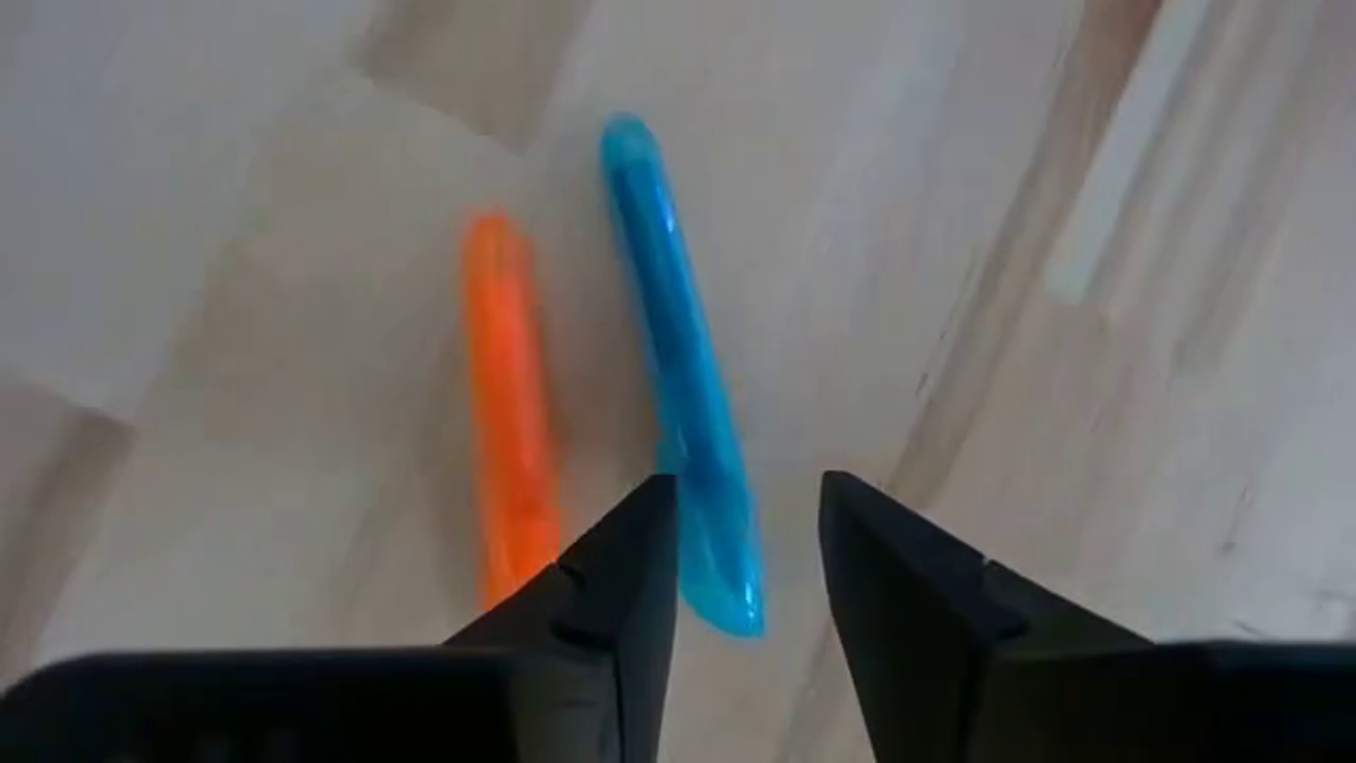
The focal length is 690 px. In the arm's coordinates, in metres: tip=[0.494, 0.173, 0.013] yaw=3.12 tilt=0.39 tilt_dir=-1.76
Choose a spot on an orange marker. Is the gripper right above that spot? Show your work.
Orange marker: pixel (503, 403)
Where the gripper would land: (751, 494)
Gap right in the picture ≈ -0.041 m
Gap up in the picture ≈ 0.015 m
Picture right, in the arm's axes = (cos(yaw), sin(yaw)) = (cos(3.12), sin(3.12)) = (-1.000, 0.022)
Picture up, in the arm's axes = (-sin(yaw), cos(yaw)) = (-0.022, -1.000)
Move = gap right × picture right + gap up × picture up = -0.041 × (-1.000, 0.022) + 0.015 × (-0.022, -1.000) = (0.041, -0.016) m
New position = tip + move = (0.494, 0.173) + (0.041, -0.016) = (0.535, 0.157) m
Length of the move = √(0.041² + (-0.016)²) = 0.044 m
Lined up (within 0.02 m)? 0.044 ≥ 0.02, so no
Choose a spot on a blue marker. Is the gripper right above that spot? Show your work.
Blue marker: pixel (679, 371)
Where the gripper would land: (751, 494)
Gap right in the picture ≈ -0.012 m
Gap up in the picture ≈ 0.020 m
Picture right, in the arm's axes = (cos(yaw), sin(yaw)) = (cos(3.12), sin(3.12)) = (-1.000, 0.022)
Picture up, in the arm's axes = (-sin(yaw), cos(yaw)) = (-0.022, -1.000)
Move = gap right × picture right + gap up × picture up = -0.012 × (-1.000, 0.022) + 0.020 × (-0.022, -1.000) = (0.012, -0.020) m
New position = tip + move = (0.494, 0.173) + (0.012, -0.020) = (0.506, 0.153) m
Length of the move = √(0.012² + (-0.020)²) = 0.023 m
Lined up (within 0.02 m)? 0.023 ≥ 0.02, so no
